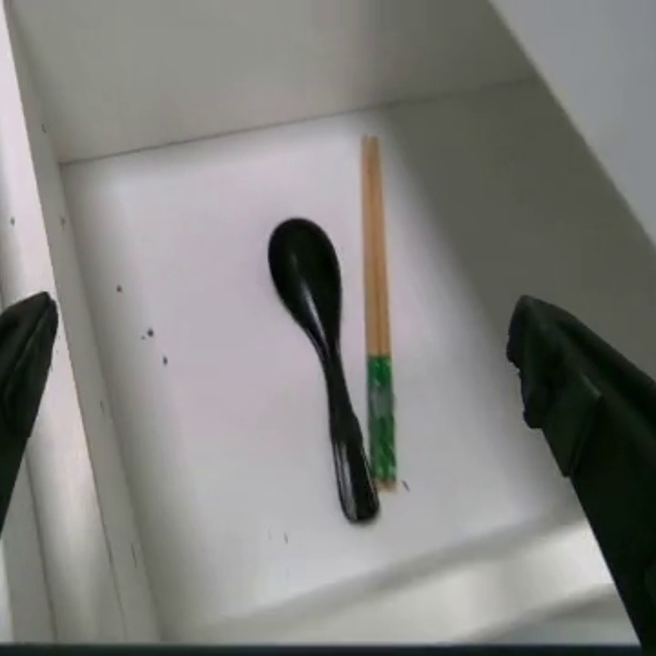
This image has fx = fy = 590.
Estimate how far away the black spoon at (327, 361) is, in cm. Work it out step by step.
Actual size: about 16.8 cm
Opposite edges: (292, 218), (368, 522)
Size in the image = sqrt((368 - 292)^2 + (522 - 218)^2) = 313 px
Depth = focal length * actual size / size in the image = 590 * 16.8 / 313 = 31.7 cm
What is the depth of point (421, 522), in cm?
29.1
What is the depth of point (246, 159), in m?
0.38
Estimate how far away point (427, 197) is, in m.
0.37
